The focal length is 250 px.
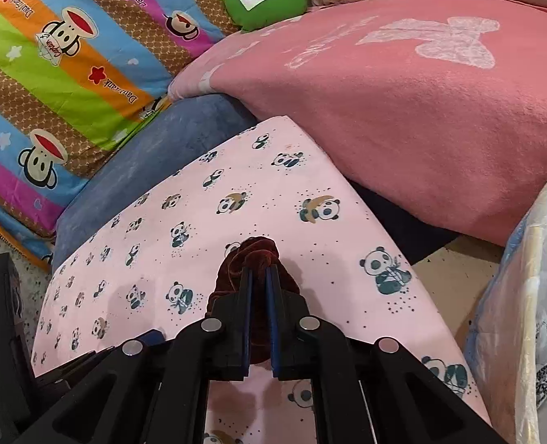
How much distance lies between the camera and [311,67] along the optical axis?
1.037 feet

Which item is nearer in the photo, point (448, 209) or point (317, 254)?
point (317, 254)

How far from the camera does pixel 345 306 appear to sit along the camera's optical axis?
0.15 metres

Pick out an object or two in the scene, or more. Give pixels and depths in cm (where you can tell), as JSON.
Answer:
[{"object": "striped monkey-print quilt", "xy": [54, 63]}, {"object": "blue cushion", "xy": [160, 161], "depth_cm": 55.8}, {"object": "scrunchie", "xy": [254, 255], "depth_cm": 14.4}, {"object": "green pillow", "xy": [266, 0], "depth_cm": 72.8}, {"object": "clear plastic bag", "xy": [535, 308]}, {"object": "pink blanket", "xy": [421, 104], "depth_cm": 21.9}]

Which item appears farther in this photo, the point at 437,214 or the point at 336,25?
the point at 336,25

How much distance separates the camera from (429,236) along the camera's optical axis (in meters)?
0.38

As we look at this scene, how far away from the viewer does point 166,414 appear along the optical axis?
0.04 meters

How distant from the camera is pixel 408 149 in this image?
282 millimetres

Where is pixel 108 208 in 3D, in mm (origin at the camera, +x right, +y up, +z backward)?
(-388, 31, -508)

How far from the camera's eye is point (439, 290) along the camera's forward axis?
31.1cm

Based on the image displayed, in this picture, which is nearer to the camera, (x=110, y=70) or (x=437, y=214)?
(x=437, y=214)

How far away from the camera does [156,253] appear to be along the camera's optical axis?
266mm

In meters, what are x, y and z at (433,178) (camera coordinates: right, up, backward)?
(0.205, 0.054, -0.274)

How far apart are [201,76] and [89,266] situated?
60.5cm

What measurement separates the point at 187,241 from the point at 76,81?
31.44 inches

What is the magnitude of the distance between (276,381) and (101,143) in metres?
0.93

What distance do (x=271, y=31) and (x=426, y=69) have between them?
0.64m

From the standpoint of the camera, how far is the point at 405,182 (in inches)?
12.77
